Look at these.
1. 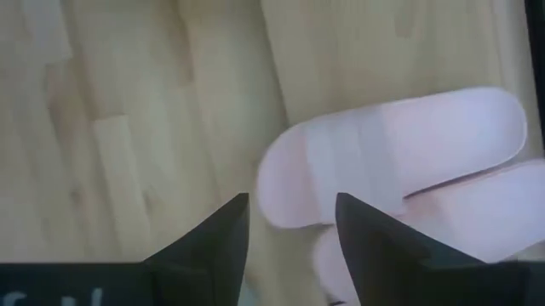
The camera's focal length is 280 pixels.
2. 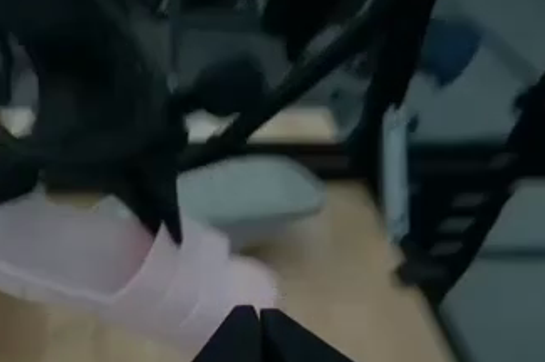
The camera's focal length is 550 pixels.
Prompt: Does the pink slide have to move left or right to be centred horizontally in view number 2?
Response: Right

